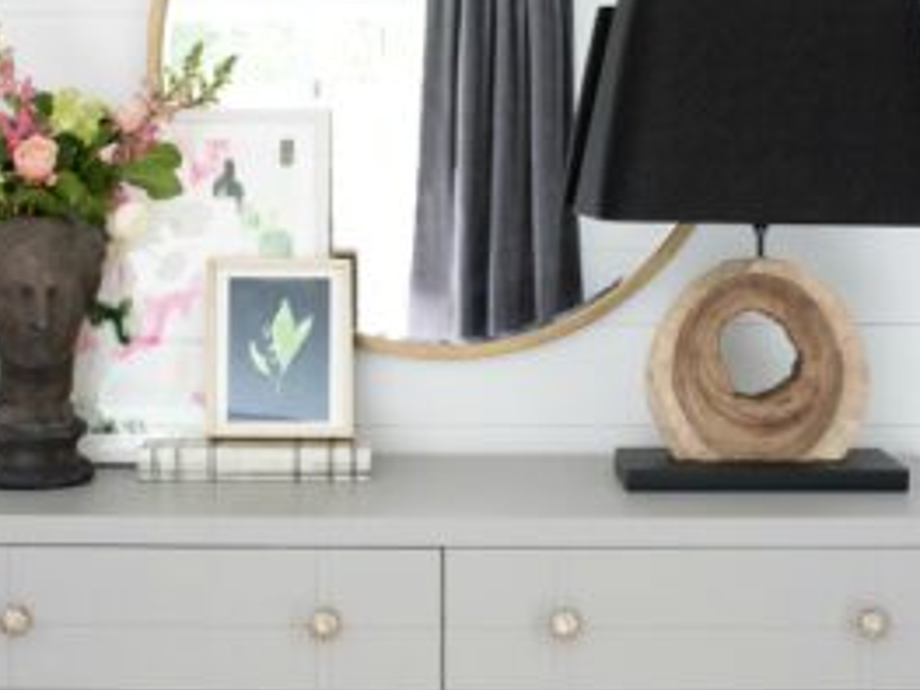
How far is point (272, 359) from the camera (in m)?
2.680
